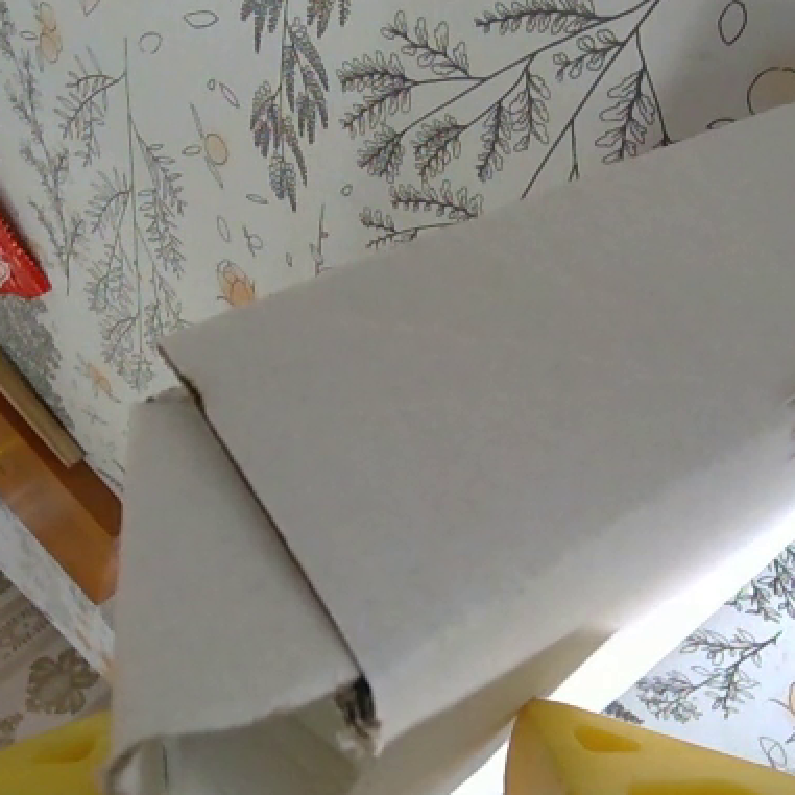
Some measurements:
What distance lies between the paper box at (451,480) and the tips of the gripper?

3.9 cm.

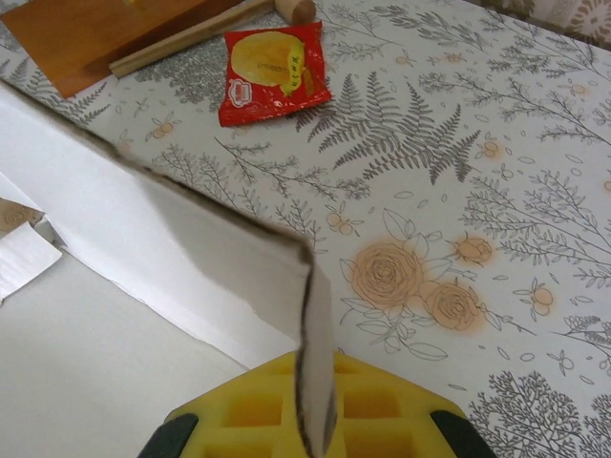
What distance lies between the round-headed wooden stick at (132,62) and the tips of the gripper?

31.4 cm.

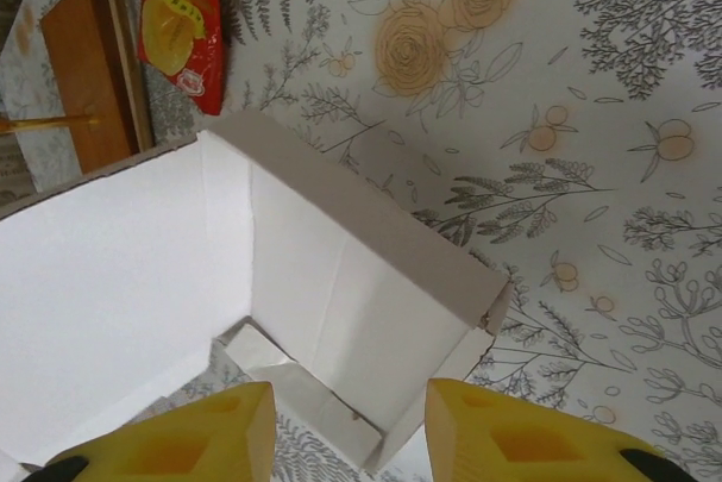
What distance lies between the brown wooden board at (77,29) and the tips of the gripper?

44.3 cm.

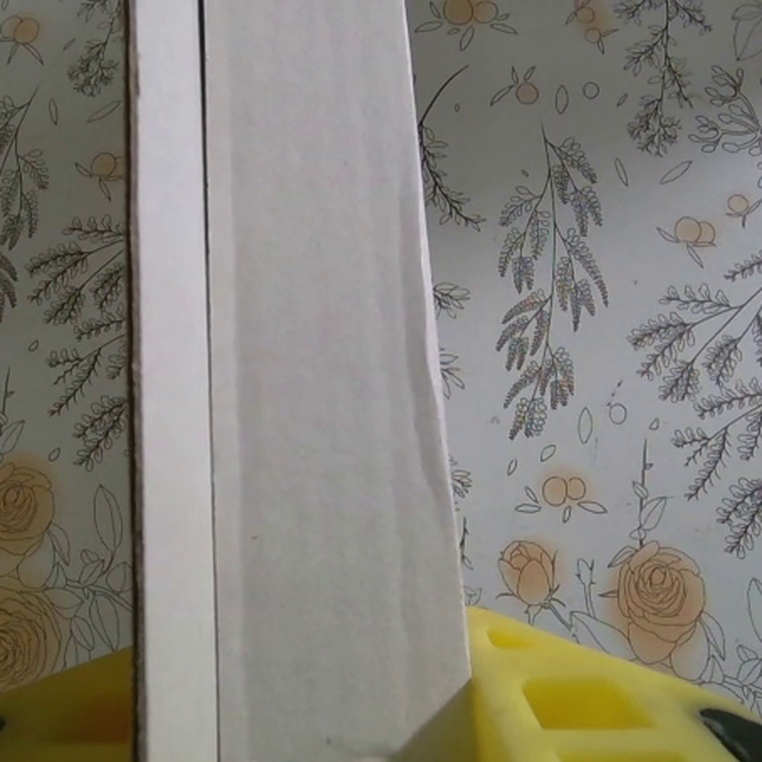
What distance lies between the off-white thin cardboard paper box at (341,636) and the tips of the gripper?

2.9 cm.

